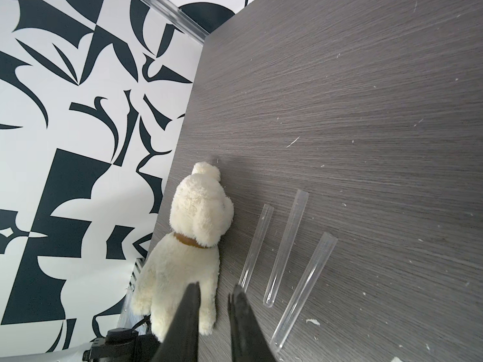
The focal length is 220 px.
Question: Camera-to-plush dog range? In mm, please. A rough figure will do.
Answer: 335

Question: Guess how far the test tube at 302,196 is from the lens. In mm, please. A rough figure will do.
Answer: 295

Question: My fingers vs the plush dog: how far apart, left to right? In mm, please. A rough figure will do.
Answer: left: 60

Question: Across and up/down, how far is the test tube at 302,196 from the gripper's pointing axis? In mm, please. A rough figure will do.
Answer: right: 107, then down: 73

